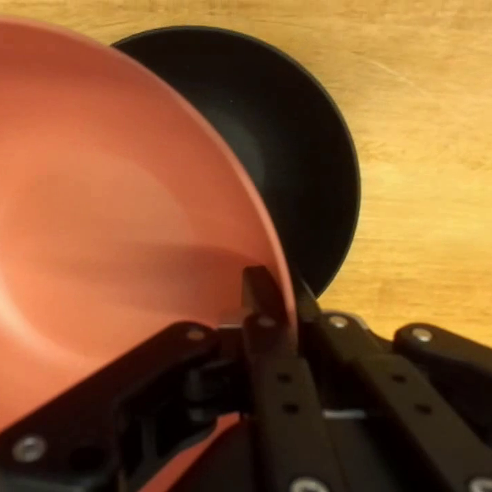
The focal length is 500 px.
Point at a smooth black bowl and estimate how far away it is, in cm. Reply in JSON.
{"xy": [262, 100], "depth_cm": 27.2}
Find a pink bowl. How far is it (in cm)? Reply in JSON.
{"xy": [24, 214], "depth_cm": 21.0}
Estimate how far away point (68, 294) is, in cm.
21.8
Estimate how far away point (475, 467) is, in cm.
7.2
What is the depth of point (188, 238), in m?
0.194
